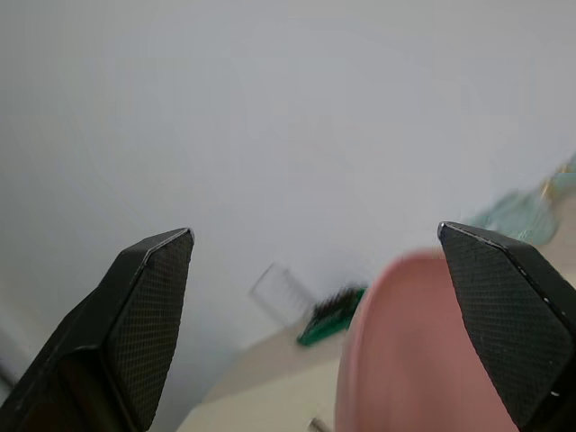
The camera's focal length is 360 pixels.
true distance the spot at 269,325 to the spot at 196,180 - 402 millimeters.
camera distance difference the spot at 249,286 vs the spot at 505,261 - 800 millimeters.
the spot at 249,286 / the spot at 57,62 distance - 710 millimeters.
the spot at 57,62 z-depth - 838 millimeters.
depth to the spot at 112,131 - 852 millimeters.
the spot at 269,325 depth - 896 millimeters.
distance from the spot at 505,261 to the spot at 169,142 - 809 millimeters.
